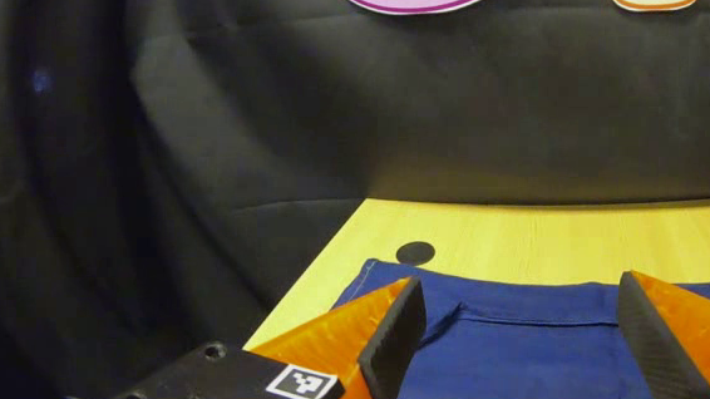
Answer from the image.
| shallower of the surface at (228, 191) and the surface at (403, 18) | The surface at (403, 18). |
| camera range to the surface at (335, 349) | 11.3 cm. |
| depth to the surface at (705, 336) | 7.6 cm. |
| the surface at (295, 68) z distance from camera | 58.4 cm. |
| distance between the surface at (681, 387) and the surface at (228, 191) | 84.6 cm. |
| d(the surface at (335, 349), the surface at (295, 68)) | 54.7 cm. |
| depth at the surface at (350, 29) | 49.8 cm. |
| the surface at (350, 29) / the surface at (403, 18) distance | 8.1 cm. |
